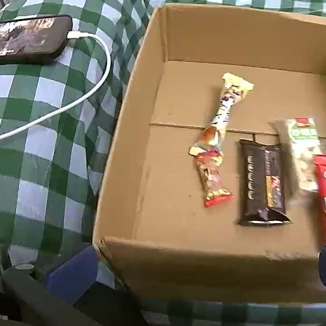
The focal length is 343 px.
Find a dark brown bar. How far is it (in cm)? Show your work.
Location: (262, 186)
Edges: (240, 182), (283, 183)
Apparent size = sqrt((283 - 240)^2 + (183 - 182)^2) = 43 px
Real size: about 4.8 cm
Distance = focal length * real size / apparent size = 343 * 4.8 / 43 = 38.3 cm
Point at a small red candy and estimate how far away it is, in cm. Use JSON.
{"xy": [213, 179], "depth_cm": 37.5}
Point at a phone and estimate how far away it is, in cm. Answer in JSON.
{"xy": [9, 41], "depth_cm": 31.3}
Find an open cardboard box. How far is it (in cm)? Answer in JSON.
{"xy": [138, 114], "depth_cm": 36.5}
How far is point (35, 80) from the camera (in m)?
0.308
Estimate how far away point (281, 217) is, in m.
0.347
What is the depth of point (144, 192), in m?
0.375
